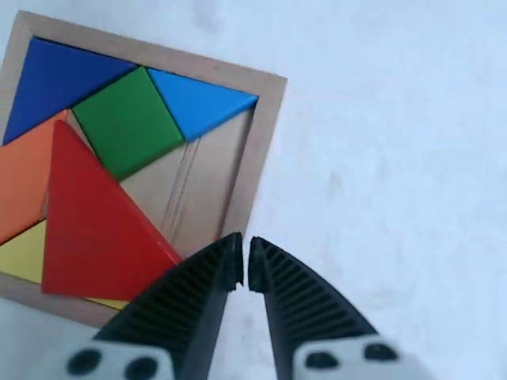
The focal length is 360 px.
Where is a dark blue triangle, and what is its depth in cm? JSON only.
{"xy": [60, 74], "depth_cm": 15.6}
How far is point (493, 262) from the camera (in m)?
0.146
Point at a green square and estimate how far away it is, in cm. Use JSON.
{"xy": [129, 127], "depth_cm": 15.1}
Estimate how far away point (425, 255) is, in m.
0.148
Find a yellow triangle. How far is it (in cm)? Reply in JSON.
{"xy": [21, 255], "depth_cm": 15.6}
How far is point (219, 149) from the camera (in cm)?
15.3
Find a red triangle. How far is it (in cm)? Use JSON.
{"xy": [106, 252], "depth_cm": 15.1}
